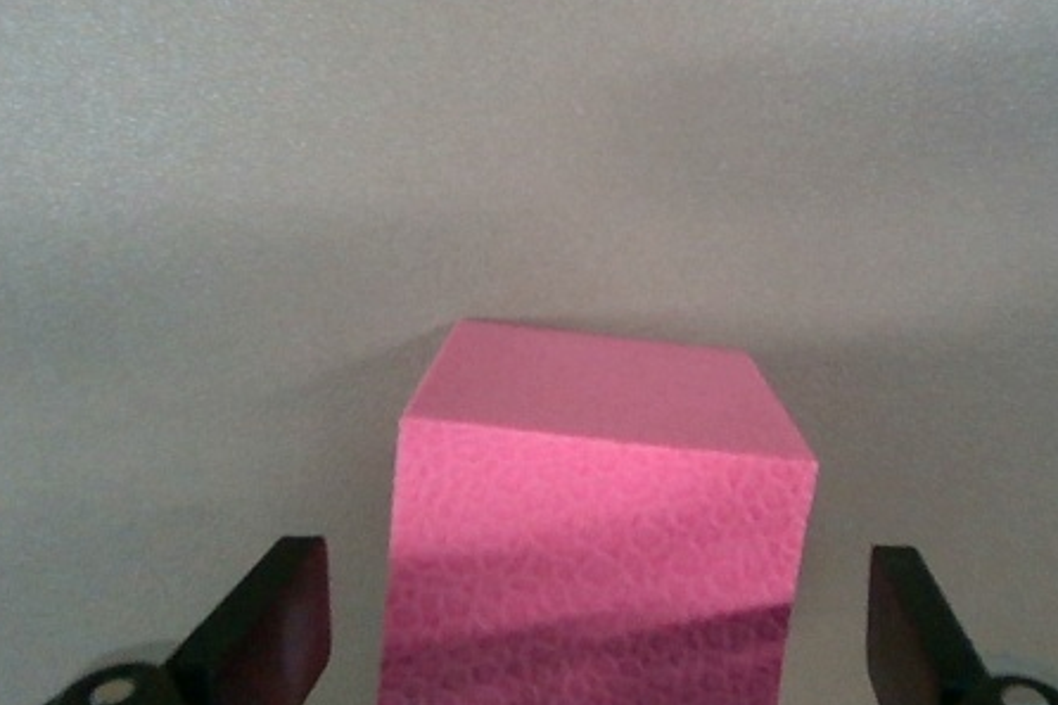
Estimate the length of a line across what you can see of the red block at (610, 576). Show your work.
Actual size: about 5.7 cm
Edge pixels: (389, 558), (793, 592)
Size in the image = sqrt((793 - 389)^2 + (592 - 558)^2) = 405 px
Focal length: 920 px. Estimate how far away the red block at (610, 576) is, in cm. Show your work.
Depth = focal length * actual size / size in the image = 920 * 5.7 / 405 = 12.9 cm
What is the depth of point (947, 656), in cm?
11.7
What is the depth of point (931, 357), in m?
0.189
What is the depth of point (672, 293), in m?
0.184
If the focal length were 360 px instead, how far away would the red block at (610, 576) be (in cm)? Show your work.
Depth = focal length * actual size / size in the image = 360 * 5.7 / 405 = 5.1 cm
